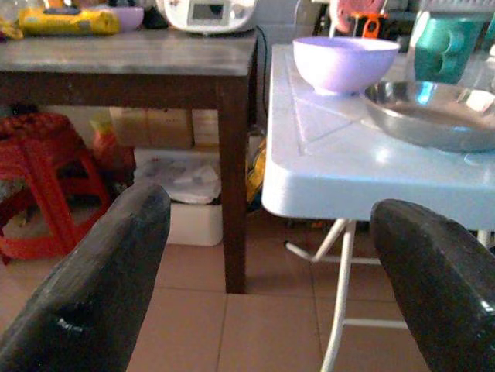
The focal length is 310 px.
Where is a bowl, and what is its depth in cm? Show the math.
Position in the image: (339, 65)
Edges: (296, 65), (390, 65)
Size in the image = 390 - 296 = 94 px
Physical size: about 12.0 cm
Distance = focal length * physical size / size in the image = 310 * 12.0 / 94 = 39.6 cm
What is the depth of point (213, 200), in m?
1.037
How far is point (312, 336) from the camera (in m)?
0.878
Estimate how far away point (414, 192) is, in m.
0.232
